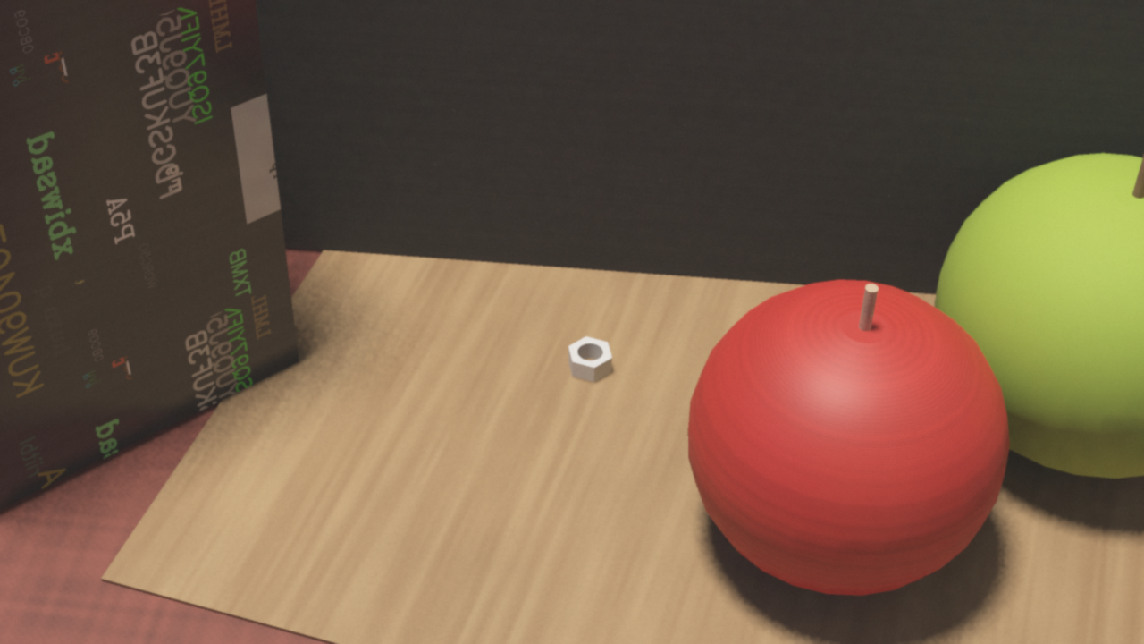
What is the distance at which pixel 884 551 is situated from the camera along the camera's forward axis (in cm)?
33.0

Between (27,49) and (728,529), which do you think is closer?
(27,49)

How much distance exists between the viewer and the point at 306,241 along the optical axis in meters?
0.45

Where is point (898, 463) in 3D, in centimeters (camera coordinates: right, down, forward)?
(6.2, 2.7, 32.3)

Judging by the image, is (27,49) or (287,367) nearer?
(27,49)

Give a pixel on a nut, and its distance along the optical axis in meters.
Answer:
[590,351], 0.416 meters

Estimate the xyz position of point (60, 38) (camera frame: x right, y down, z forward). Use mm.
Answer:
(-97, -54, 322)

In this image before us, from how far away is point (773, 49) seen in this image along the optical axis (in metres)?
0.39

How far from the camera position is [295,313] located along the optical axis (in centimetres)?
42.8

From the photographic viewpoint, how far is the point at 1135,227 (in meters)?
0.35

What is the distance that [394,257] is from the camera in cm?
44.5

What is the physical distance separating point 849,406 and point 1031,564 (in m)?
0.07

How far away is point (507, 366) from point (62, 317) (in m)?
0.11

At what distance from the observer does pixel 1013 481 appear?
38.9 cm

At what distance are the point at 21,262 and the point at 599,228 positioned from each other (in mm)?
149

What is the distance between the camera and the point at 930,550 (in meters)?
0.33

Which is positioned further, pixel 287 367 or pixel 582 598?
pixel 287 367

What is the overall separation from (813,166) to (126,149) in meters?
0.17
